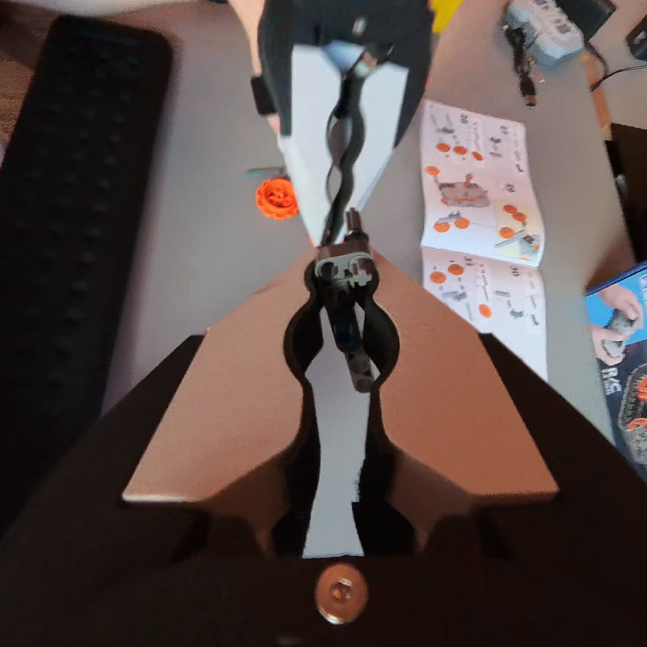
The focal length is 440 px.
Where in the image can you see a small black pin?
(353, 220)

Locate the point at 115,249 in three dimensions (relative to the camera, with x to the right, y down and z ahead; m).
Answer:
(-0.152, -0.056, 0.332)

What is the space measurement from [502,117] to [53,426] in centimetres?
51.7

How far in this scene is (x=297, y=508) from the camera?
32.1cm

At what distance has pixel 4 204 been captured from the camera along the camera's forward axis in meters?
0.327

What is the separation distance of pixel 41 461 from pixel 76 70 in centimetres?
30.9

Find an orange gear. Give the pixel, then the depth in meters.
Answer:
(277, 198), 0.383 meters

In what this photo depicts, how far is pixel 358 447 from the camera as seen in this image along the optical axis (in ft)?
1.138

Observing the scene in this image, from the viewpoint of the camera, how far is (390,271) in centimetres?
11.6

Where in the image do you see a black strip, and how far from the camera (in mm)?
[51, 215], 330 mm

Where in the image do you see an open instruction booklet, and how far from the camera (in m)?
(477, 192), 0.428 m

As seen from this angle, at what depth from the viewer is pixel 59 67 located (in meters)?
0.365

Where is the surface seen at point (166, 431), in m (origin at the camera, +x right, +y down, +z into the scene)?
(-0.026, 0.017, 0.078)

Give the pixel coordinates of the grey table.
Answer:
(194, 102)

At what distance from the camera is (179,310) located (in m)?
0.349

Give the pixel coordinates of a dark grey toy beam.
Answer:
(339,272)

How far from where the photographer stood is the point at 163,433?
7.7cm

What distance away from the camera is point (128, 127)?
361 mm

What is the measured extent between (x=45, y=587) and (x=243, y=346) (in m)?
0.047
